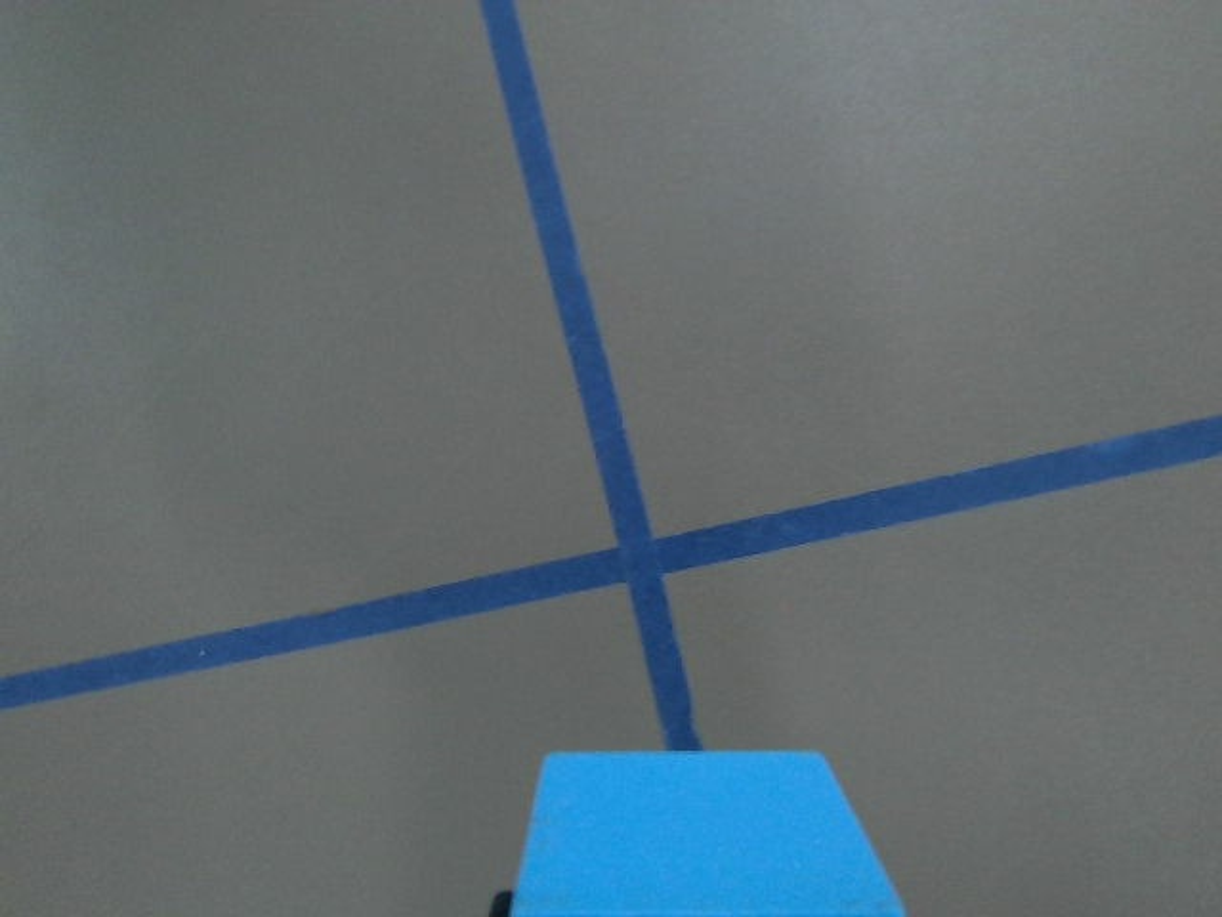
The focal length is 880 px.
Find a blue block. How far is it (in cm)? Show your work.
Position in the image: (638, 831)
Endpoints: (529, 834), (863, 834)
Span in the image = 863 - 529 = 334 px
Actual span ~ 4.8 cm
Distance = focal length * actual span / span in the image = 880 * 4.8 / 334 = 12.6 cm
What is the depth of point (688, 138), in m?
0.256
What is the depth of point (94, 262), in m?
0.290
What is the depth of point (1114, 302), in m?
0.234
